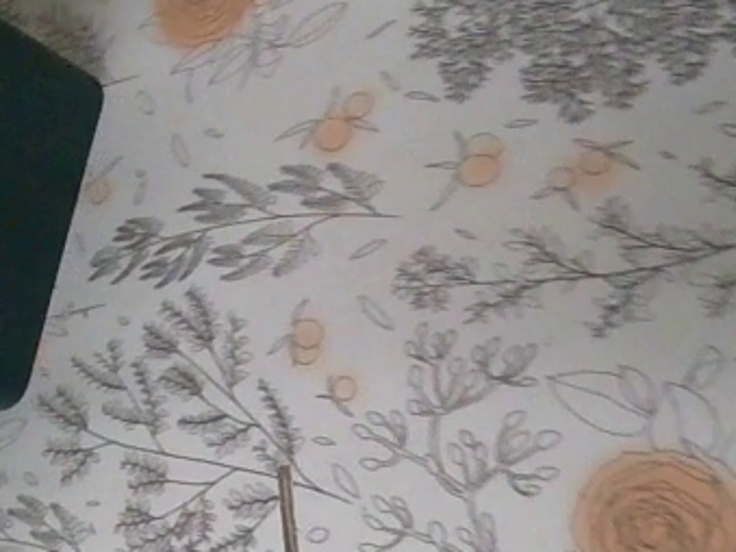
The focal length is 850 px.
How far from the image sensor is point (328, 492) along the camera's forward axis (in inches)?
9.19

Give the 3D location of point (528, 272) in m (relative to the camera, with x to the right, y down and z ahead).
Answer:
(0.041, 0.000, 0.225)

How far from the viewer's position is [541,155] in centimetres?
23.1

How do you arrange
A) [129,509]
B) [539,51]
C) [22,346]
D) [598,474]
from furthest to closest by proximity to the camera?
[22,346], [129,509], [539,51], [598,474]

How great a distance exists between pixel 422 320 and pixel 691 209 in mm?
72

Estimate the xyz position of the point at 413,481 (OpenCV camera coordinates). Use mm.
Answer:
(12, 55, 225)

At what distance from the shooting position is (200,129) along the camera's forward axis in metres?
0.28

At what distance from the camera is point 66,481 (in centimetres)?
27.1

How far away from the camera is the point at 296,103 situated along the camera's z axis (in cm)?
26.7

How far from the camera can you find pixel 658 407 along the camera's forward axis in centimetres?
20.5

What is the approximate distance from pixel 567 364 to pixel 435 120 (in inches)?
3.09

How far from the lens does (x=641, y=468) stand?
0.20m

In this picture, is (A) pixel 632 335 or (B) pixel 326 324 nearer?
(A) pixel 632 335

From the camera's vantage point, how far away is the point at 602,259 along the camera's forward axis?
0.22m

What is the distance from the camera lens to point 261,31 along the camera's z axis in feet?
0.91

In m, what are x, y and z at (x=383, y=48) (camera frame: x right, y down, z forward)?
(0.004, -0.066, 0.258)

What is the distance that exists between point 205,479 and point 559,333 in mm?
113

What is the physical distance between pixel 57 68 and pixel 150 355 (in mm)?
100

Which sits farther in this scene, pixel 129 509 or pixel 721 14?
pixel 129 509

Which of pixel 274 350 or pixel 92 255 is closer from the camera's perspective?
pixel 274 350

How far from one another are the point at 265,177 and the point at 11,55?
0.286ft

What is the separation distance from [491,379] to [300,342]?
58 millimetres

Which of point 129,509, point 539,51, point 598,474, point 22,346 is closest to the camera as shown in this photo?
point 598,474
